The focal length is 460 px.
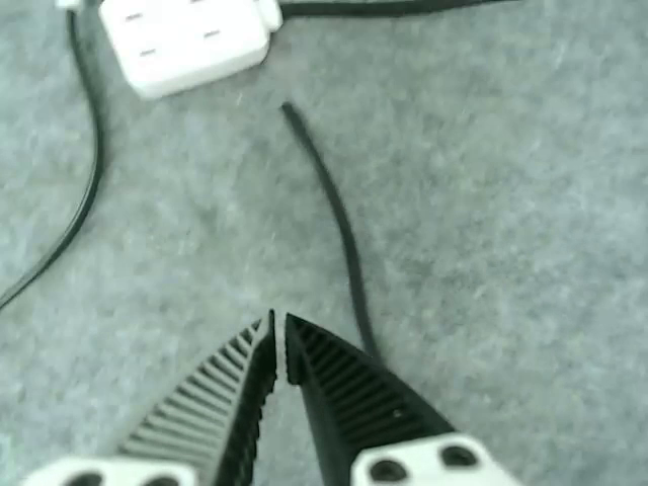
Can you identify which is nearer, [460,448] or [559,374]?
[460,448]

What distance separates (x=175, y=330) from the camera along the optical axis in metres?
0.17

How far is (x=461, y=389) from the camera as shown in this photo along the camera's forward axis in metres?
0.18

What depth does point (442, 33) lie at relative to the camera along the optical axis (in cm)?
14.7

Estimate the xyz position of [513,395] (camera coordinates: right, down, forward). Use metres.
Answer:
(0.079, 0.062, 0.183)

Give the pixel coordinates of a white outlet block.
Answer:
(187, 34)

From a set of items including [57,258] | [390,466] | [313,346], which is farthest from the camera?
[57,258]

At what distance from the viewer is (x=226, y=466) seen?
0.08 meters

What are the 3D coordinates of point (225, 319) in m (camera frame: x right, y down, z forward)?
(-0.034, 0.030, 0.172)

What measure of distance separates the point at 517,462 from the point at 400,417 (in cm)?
13.4

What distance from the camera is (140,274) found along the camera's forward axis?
0.17 meters

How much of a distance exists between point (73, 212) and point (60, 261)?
0.02 m

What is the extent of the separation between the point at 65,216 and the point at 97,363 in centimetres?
5.7

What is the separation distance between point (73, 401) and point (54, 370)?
0.046 ft

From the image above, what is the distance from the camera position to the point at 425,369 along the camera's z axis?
0.586ft

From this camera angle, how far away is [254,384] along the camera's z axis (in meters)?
0.10

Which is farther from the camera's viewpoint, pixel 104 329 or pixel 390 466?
pixel 104 329

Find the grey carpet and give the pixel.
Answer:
(506,203)

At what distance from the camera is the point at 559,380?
0.599 ft
